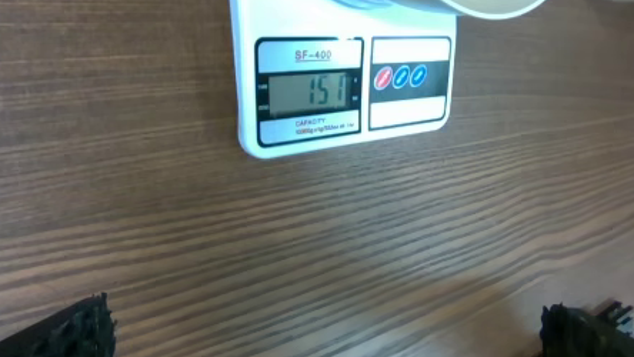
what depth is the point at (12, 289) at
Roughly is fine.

Approx. 20cm.

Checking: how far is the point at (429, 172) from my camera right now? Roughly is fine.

Approx. 33cm.

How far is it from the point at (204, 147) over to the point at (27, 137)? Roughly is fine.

Approx. 8cm.

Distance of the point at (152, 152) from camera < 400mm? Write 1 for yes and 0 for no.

1

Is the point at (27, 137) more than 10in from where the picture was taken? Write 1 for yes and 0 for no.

0

